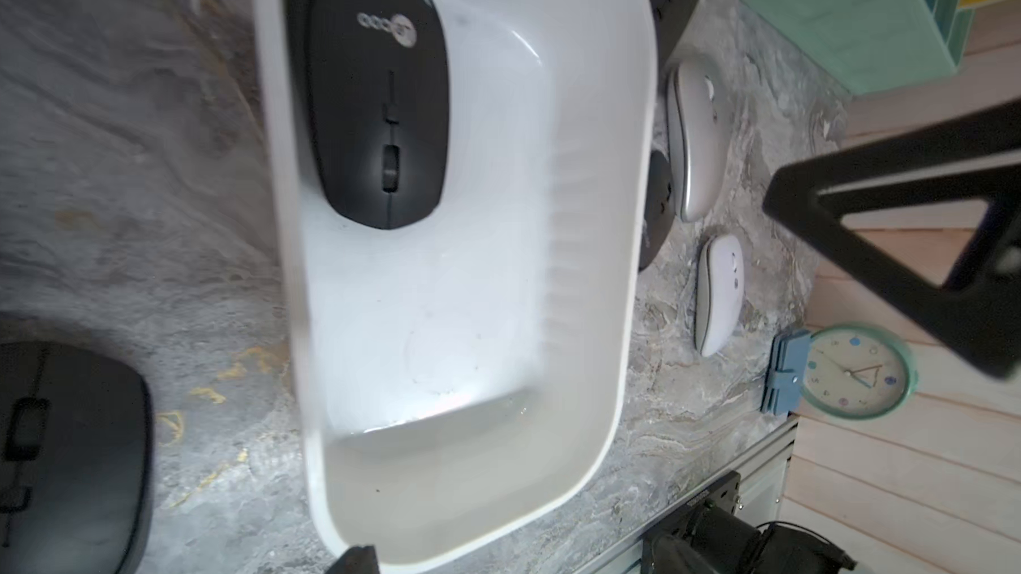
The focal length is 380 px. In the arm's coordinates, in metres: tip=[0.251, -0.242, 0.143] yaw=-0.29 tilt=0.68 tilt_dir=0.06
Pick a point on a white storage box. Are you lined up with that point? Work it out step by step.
White storage box: pixel (583, 258)
Going straight down, the gripper lands at: (366, 396)
Offset right in the picture ≈ 0.120 m
Offset up in the picture ≈ 0.061 m
Picture right, in the arm's axes = (cos(yaw), sin(yaw)) = (cos(-0.29), sin(-0.29)) = (0.958, -0.286)
Picture up, in the arm's axes = (-sin(yaw), cos(yaw)) = (0.286, 0.958)
Move = offset right × picture right + offset up × picture up = 0.120 × (0.958, -0.286) + 0.061 × (0.286, 0.958) = (0.132, 0.024) m
Target = tip + move = (0.251, -0.242) + (0.132, 0.024) = (0.383, -0.218) m
Distance to move = √(0.132² + 0.024²) = 0.134 m
Lined up (within 0.02 m)? 0.134 ≥ 0.02, so no
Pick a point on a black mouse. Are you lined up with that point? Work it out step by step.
Black mouse: pixel (377, 111)
Going straight down, the gripper lands at: (366, 396)
Offset right in the picture ≈ 0.007 m
Offset up in the picture ≈ 0.117 m
Picture right, in the arm's axes = (cos(yaw), sin(yaw)) = (cos(-0.29), sin(-0.29)) = (0.958, -0.286)
Picture up, in the arm's axes = (-sin(yaw), cos(yaw)) = (0.286, 0.958)
Move = offset right × picture right + offset up × picture up = 0.007 × (0.958, -0.286) + 0.117 × (0.286, 0.958) = (0.040, 0.110) m
Target = tip + move = (0.251, -0.242) + (0.040, 0.110) = (0.291, -0.132) m
Distance to move = √(0.040² + 0.110²) = 0.117 m
Lined up (within 0.02 m)? 0.117 ≥ 0.02, so no
